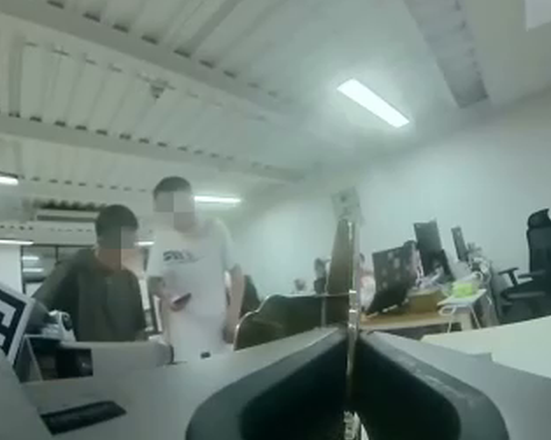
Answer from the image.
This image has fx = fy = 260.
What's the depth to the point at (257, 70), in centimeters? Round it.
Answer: It's about 277 centimeters away.
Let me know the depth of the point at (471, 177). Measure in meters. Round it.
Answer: I'd estimate 3.15 meters.
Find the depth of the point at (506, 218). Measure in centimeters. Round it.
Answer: Around 278 centimeters.
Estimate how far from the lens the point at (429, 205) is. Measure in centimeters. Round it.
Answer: About 360 centimeters.
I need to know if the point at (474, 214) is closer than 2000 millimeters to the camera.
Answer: no
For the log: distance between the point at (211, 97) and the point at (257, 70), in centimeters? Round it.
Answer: Roughly 71 centimeters.
